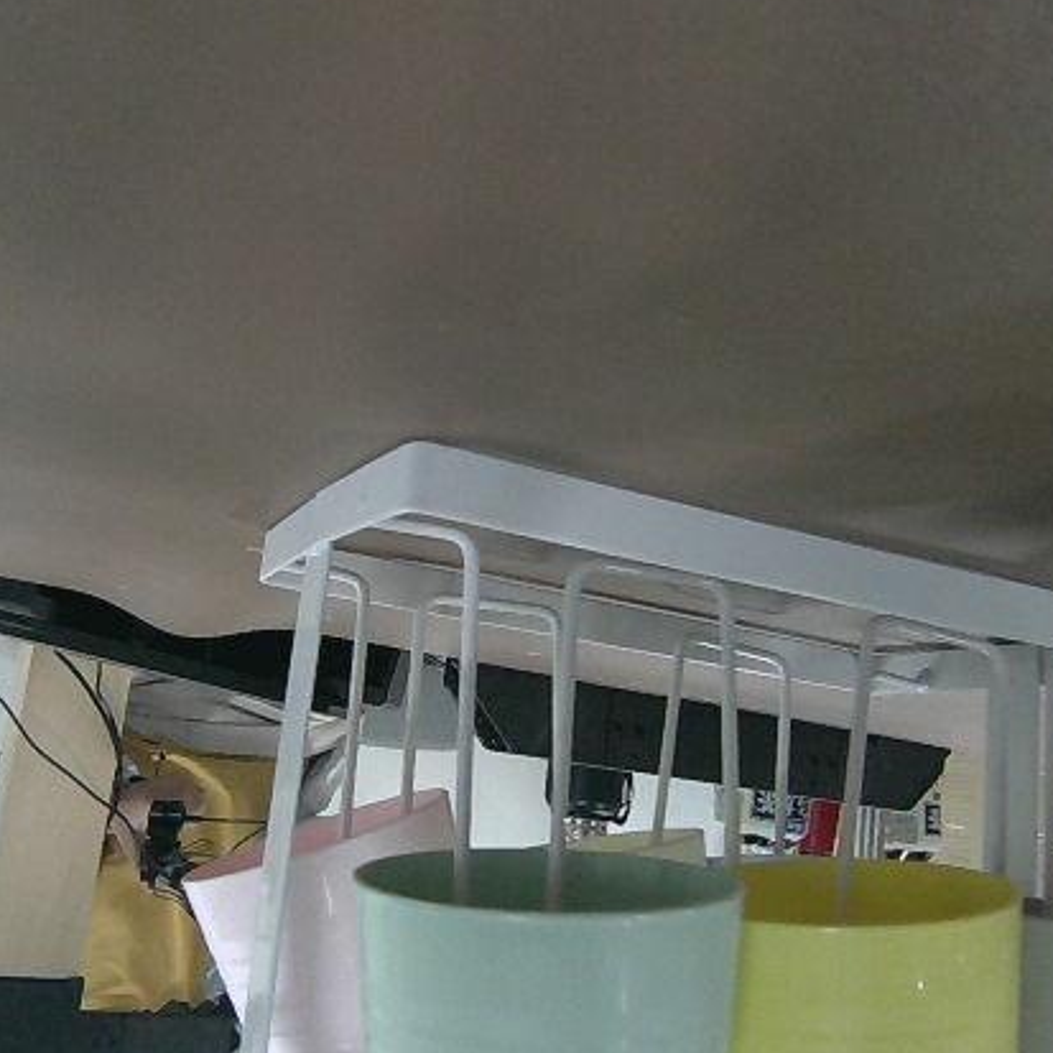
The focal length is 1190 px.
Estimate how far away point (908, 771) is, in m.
0.83
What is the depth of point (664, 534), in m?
0.25
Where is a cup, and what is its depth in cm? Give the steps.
Position in the image: (549, 1044)
Opposite edges: (365, 1016), (727, 1016)
Size in the image = 727 - 365 = 362 px
True size ≈ 6.6 cm
Depth = focal length * true size / size in the image = 1190 * 6.6 / 362 = 21.7 cm
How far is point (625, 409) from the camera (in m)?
0.20
